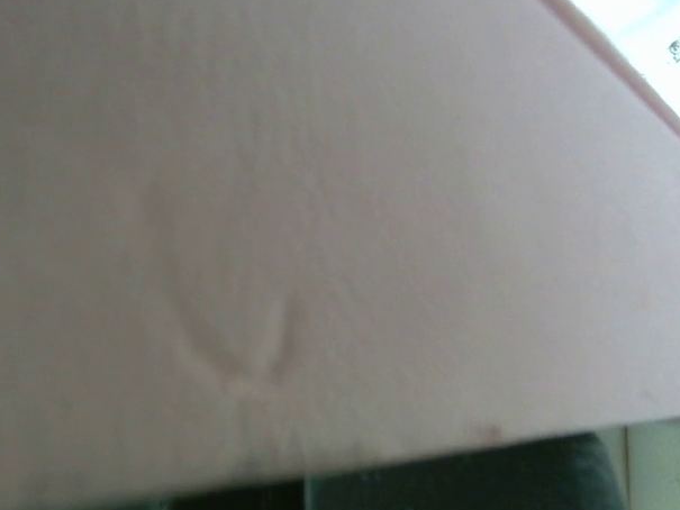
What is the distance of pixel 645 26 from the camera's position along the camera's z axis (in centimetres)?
16.8

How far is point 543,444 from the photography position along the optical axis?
3.2cm

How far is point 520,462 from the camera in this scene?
3.1 cm

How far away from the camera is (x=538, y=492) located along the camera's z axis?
0.098ft

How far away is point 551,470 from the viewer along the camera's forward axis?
0.03 meters

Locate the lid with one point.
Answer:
[307,212]

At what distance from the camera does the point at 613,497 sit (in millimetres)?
30

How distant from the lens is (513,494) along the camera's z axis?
0.099 feet

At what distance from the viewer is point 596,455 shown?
0.105 ft
